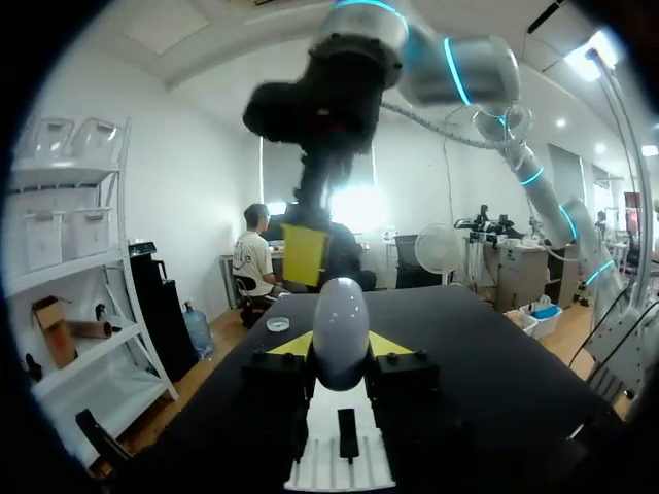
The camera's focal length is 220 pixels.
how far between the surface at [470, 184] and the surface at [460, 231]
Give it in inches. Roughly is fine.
I'd say 30 in.

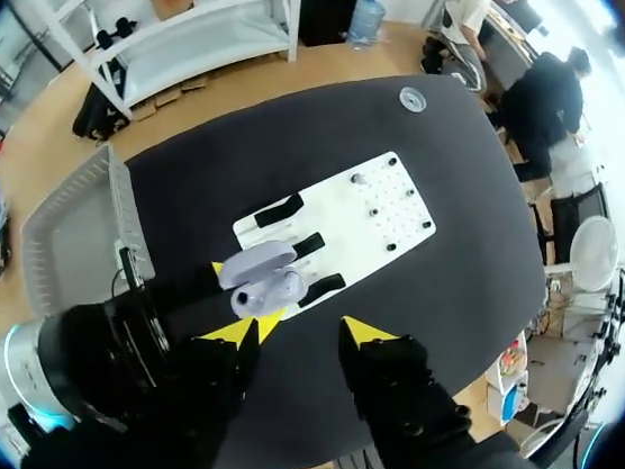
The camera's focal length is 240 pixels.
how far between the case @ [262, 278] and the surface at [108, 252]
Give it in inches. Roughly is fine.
I'd say 14 in.

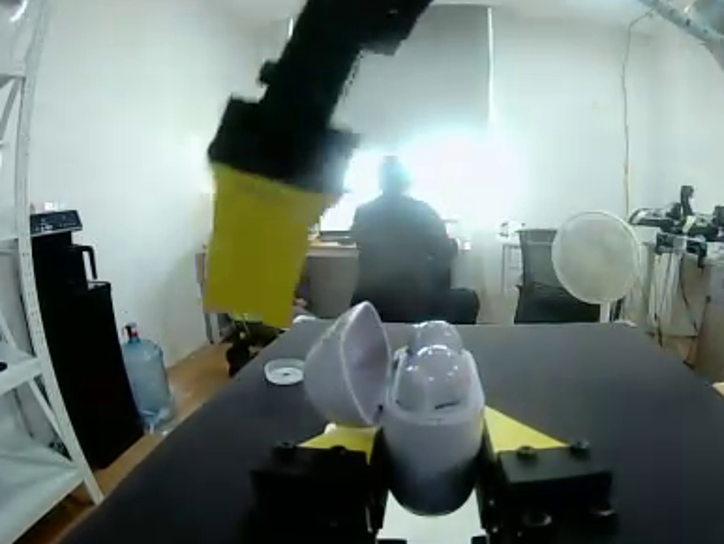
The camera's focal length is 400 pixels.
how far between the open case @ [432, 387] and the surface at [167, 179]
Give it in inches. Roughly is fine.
I'd say 97 in.

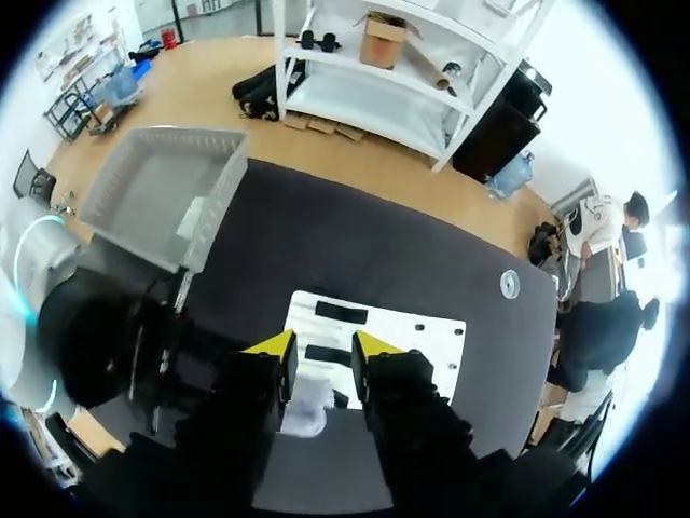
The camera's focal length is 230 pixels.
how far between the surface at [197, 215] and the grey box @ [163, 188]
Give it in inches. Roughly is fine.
I'd say 5 in.

